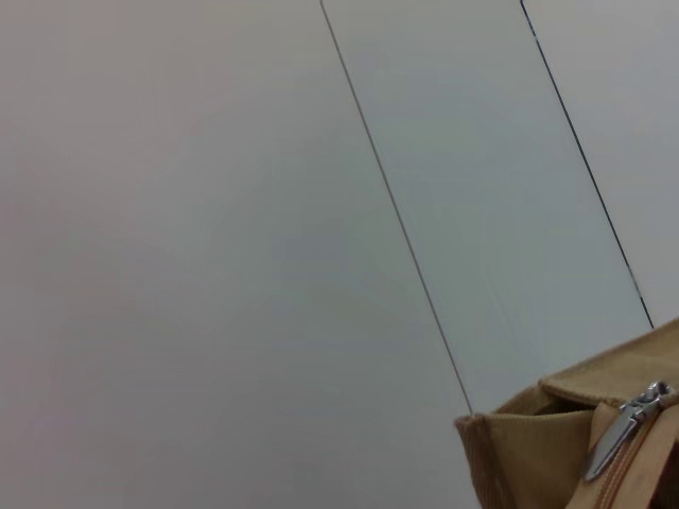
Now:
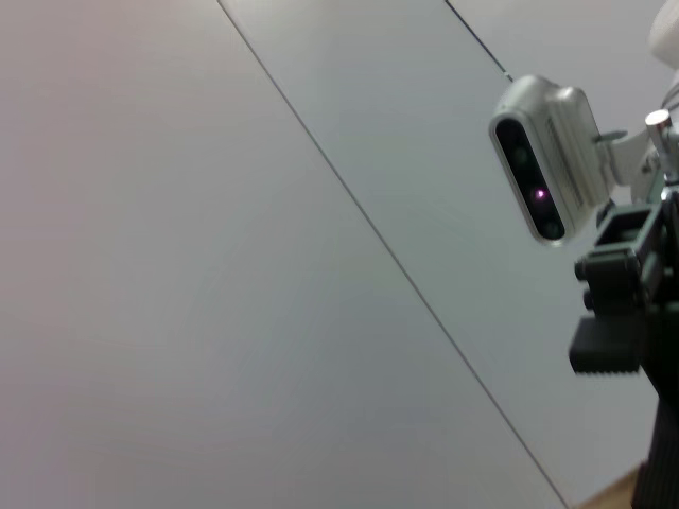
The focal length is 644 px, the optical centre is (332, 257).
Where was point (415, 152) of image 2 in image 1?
[421, 55]
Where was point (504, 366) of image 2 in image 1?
[452, 282]
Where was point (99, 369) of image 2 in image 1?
[67, 179]
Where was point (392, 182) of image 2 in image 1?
[392, 79]
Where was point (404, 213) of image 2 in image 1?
[396, 113]
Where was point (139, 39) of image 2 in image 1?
out of view
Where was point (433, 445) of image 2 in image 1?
[371, 335]
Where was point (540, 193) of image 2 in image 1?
moved
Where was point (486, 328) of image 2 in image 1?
[445, 243]
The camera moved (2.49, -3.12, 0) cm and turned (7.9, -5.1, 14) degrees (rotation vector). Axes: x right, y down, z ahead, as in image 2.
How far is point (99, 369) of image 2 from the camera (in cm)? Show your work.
In image 1: (67, 179)
Lens distortion: small
Without the rotation = (67, 179) rotated by (-7.9, 5.1, -14) degrees = (132, 326)
Shift in y = 326 - 369 = -43 px
Pixels from centre = 326 - 257 = 69 px
Depth = (focal length × move down - pixels from centre × move ahead) / shift = (644 × (-3.12) - 69 × 0) / (-43) = (-2009.28 - 0) / (-43) = -2009.28 / (-43) = 46.7 cm
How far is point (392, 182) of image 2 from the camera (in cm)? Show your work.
In image 1: (392, 79)
Lens distortion: small
Without the rotation = (392, 79) rotated by (-7.9, 5.1, -14) degrees = (414, 154)
Shift in y = 154 - 182 = -28 px
Pixels from centre = 154 - 257 = -103 px
Depth = (focal length × move down - pixels from centre × move ahead) / shift = (644 × (-3.12) - (-103) × 0) / (-28) = (-2009.28 - 0) / (-28) = -2009.28 / (-28) = 71.8 cm
